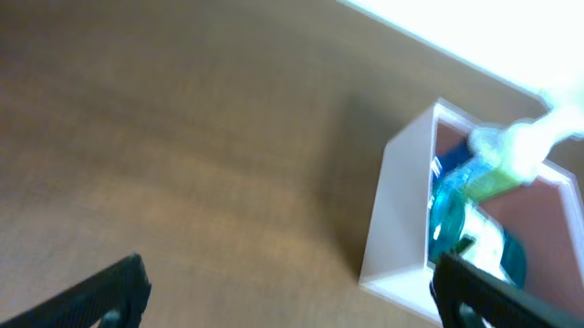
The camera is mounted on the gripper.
The range from the camera to pixel (474, 77) is 58.9cm.
The distance from the camera to pixel (547, 138) is 27.2cm.
The depth at pixel (137, 17) is 35.3cm.
The camera's distance to pixel (372, 102) comes out to 43.2cm.
Looking at pixel (488, 212) and pixel (545, 75), what sits nearer the lens is pixel (488, 212).
The straight-line distance between pixel (488, 212) and pixel (545, 75) is 41.5cm.
